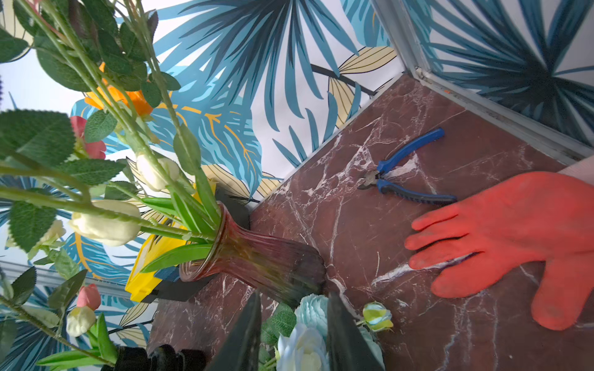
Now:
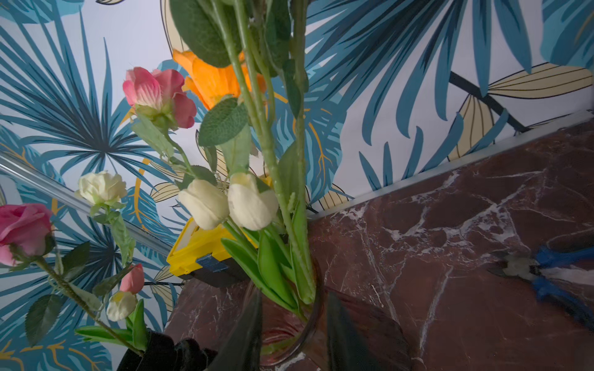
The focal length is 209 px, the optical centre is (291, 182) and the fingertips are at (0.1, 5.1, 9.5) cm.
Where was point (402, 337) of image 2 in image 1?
[316, 253]
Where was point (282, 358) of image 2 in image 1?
[198, 270]
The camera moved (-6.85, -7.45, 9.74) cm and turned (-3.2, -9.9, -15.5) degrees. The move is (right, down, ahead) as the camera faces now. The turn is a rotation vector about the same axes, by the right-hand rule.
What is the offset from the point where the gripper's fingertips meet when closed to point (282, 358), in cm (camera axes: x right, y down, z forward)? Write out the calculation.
Match in image 1: (198, 270)
Lens distortion: small
Corrected for the turn = (198, 270) rotated by (3.2, 9.9, 15.5) degrees = (223, 231)
Shift in y = 231 - 358 = -127 px
Pixels from centre = 231 - 182 = 49 px
Depth = (focal length * move down - pixels from centre * move ahead) / shift = (209 * (-7.45) - 49 * 9.74) / (-127) = (-1557.05 - 477.26) / (-127) = -2034.31 / (-127) = 16.0 cm
Right of the camera ≈ -0.7 cm
Down from the camera ≈ 12.6 cm
Offset = (right, down, depth) - fingertips = (-0.7, 12.6, 16.0) - (0.1, 5.1, 9.5) = (-0.8, 7.5, 6.5) cm
Between the fingers? no
